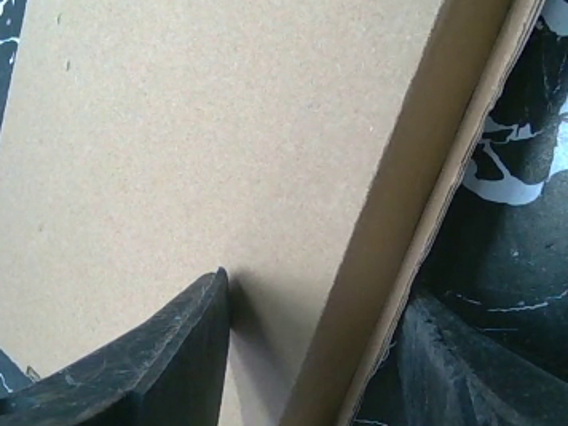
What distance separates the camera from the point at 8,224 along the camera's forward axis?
20.0 cm

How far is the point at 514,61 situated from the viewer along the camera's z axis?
0.124 m

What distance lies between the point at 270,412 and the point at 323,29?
3.33 inches

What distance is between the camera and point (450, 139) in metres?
0.135

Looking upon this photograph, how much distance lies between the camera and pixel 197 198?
152 millimetres

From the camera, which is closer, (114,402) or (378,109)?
(114,402)

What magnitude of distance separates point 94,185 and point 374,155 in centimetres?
8.6

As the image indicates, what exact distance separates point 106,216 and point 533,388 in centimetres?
12.4

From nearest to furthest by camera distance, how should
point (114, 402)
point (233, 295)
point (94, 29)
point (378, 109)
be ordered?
1. point (114, 402)
2. point (378, 109)
3. point (233, 295)
4. point (94, 29)

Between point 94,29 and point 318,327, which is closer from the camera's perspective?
point 318,327

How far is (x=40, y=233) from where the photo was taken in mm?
190

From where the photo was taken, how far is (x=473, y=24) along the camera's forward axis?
12.2 cm

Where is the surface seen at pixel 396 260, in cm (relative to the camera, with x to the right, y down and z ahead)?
(2.6, 1.1, 14.3)

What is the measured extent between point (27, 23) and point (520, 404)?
17.2cm

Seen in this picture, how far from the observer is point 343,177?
12.8cm

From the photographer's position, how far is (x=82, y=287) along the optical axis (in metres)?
0.180

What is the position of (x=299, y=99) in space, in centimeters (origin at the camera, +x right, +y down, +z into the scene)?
(0.3, -2.4, 13.3)

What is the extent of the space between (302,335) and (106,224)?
0.222 feet

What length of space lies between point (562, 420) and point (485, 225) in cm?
8.0

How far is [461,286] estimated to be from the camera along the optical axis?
148 millimetres

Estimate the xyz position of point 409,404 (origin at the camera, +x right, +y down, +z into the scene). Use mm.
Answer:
(27, 41, 132)

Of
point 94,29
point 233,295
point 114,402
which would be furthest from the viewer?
point 94,29

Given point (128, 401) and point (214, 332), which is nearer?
point (128, 401)
